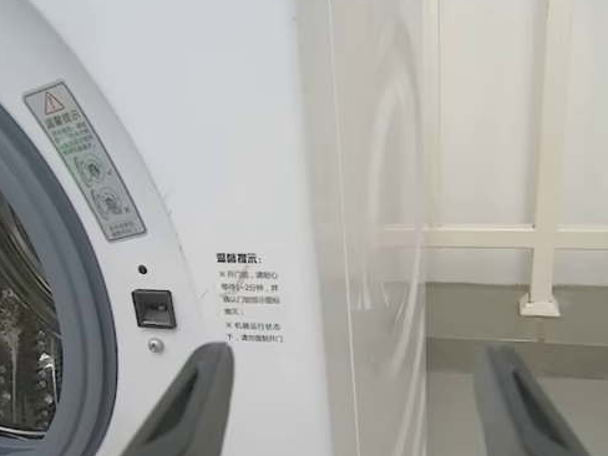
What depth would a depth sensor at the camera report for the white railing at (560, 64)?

107.5 centimetres

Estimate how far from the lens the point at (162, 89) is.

28.0 centimetres

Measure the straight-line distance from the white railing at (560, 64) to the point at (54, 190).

96.9 centimetres

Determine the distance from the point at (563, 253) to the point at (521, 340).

30.7 centimetres

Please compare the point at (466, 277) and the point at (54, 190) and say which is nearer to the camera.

the point at (54, 190)

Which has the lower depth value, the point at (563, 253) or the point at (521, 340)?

the point at (521, 340)

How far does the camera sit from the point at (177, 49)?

27.4 centimetres

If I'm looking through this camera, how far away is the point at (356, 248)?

35.3 centimetres

